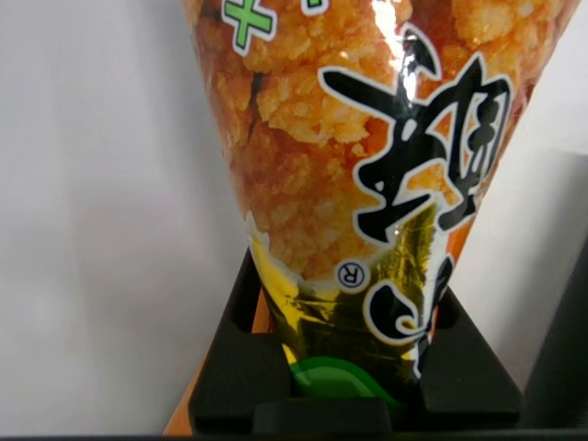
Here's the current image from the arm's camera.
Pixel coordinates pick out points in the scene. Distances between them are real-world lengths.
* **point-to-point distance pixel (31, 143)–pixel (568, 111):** 34.3 cm.
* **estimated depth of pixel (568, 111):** 24.0 cm.
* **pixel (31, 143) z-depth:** 26.1 cm.
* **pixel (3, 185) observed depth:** 25.9 cm.
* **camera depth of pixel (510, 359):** 17.9 cm.
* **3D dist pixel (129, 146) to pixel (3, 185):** 9.3 cm.
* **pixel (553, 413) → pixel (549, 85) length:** 21.3 cm.
